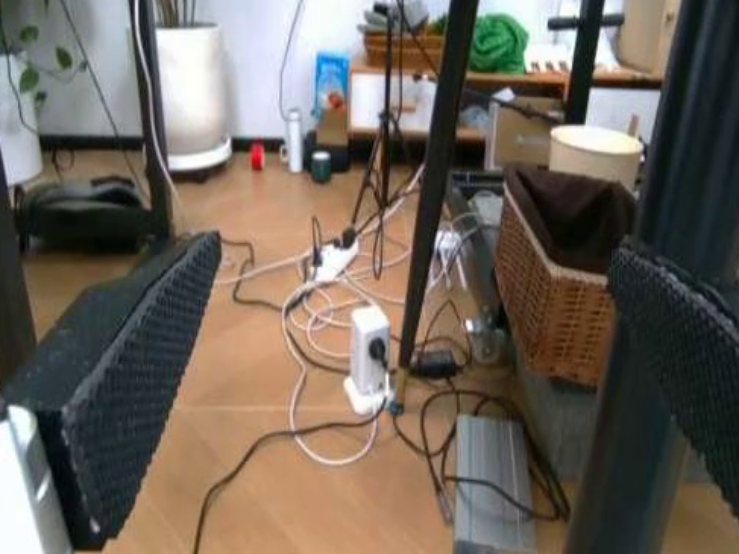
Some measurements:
The spot at [314, 280] is how far from the camera (metres)? Tell me briefly.

1.52 m.

What's the z-distance of the spot at [328, 412] from the camera (metres)? Tell me briefly.

It's roughly 1.11 m from the lens.

Tell me which of the spot at [34, 175] and the spot at [377, 234] sits nearer to the lens. Tell me briefly.

The spot at [377, 234], by the look of it.

Where along the depth axis is the spot at [296, 146], counting from the camera (metres)? Tell me briefly.

Depth: 2.30 m.

Which of the spot at [204, 41] and the spot at [443, 302] is at the front, depth-wise? Tell me briefly.

The spot at [443, 302] sits closer.

